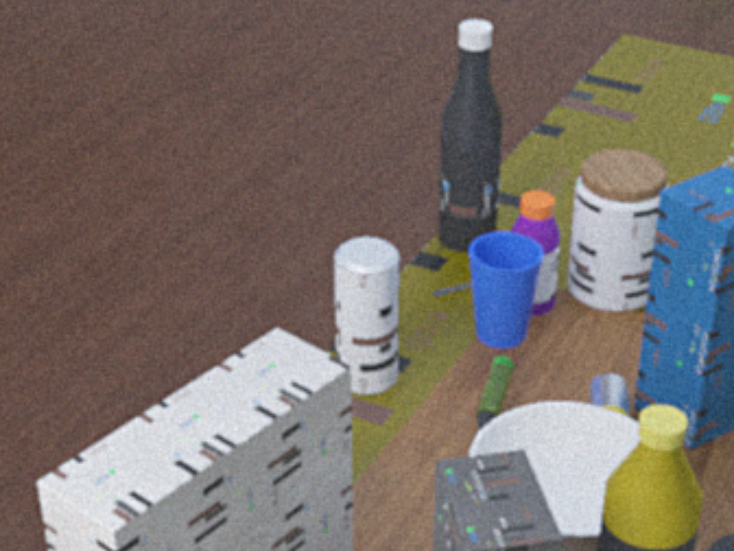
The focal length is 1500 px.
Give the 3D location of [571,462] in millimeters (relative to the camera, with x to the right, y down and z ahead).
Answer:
(165, 151, 1207)

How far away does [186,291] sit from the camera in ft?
9.018

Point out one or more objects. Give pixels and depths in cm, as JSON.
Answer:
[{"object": "box", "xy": [711, 300], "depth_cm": 116.6}]

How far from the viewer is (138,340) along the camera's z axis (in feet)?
8.607

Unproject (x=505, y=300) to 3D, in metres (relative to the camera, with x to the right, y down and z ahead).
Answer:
(0.123, 0.022, 1.331)

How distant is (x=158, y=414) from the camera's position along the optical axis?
89.0 cm

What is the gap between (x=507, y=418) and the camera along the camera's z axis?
1.191m

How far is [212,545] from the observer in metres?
0.885

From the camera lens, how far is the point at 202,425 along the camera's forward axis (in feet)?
2.892

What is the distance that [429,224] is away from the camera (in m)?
2.946

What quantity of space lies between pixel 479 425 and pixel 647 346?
0.155m

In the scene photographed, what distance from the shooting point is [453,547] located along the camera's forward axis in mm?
949
